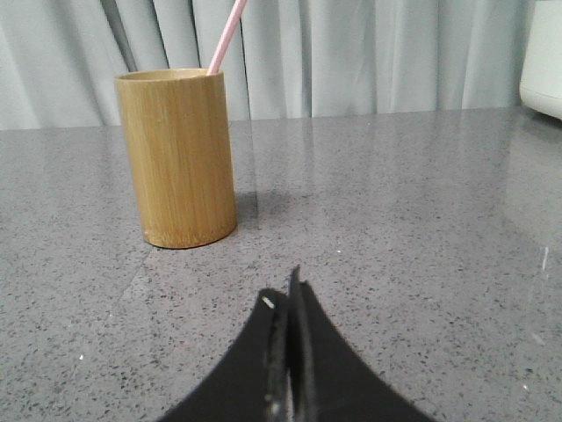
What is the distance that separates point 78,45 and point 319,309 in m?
0.776

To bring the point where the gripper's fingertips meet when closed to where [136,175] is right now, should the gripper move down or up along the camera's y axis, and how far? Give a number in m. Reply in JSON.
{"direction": "up", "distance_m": 0.051}

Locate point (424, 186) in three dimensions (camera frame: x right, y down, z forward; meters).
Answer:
(0.147, -0.014, 0.435)

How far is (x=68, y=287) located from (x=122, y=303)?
0.050 metres

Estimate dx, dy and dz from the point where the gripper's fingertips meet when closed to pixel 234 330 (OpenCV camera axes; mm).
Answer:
(-29, 43, 135)

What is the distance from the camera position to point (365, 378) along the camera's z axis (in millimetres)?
72

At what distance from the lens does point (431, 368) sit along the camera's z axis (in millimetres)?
216

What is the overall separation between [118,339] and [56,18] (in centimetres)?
65.0

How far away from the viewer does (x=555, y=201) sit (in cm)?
38.6

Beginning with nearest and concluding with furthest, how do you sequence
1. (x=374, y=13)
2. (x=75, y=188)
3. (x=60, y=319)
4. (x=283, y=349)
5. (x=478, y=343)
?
(x=283, y=349) < (x=478, y=343) < (x=60, y=319) < (x=75, y=188) < (x=374, y=13)

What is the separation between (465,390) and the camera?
203 millimetres

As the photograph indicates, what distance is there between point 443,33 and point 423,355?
60.6 cm

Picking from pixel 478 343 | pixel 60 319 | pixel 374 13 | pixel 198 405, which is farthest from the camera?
pixel 374 13

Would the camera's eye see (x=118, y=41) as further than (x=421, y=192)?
Yes

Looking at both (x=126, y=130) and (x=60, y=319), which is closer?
(x=60, y=319)

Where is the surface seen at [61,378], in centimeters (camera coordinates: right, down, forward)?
(-11.2, 9.2, 22.5)

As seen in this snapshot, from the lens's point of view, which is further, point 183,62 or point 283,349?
point 183,62

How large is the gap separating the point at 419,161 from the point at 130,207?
327 mm

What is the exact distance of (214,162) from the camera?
0.329 meters

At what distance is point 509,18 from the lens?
66.5cm

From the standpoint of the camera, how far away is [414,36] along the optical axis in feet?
2.240

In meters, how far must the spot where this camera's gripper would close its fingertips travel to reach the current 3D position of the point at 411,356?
0.135

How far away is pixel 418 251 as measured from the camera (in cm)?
32.1

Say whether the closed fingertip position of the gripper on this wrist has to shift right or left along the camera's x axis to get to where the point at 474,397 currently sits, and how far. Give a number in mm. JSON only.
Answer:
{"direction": "right", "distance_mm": 86}

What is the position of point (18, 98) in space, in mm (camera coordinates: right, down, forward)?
(-460, -180, 771)

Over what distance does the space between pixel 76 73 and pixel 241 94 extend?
282 mm

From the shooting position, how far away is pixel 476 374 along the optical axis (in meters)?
0.212
